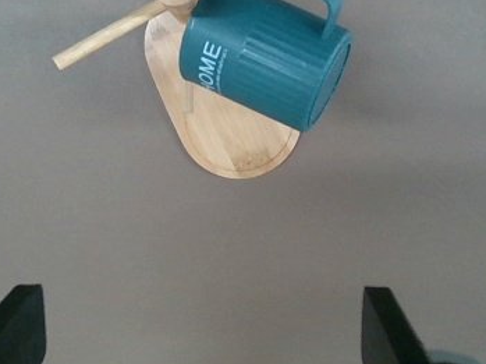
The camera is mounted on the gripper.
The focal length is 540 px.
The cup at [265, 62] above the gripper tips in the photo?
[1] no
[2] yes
[2]
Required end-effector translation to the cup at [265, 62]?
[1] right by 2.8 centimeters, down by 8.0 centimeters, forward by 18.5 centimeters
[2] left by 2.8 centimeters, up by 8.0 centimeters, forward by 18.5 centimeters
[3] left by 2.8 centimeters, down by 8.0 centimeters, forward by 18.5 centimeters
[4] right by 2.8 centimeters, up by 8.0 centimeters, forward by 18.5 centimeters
[4]
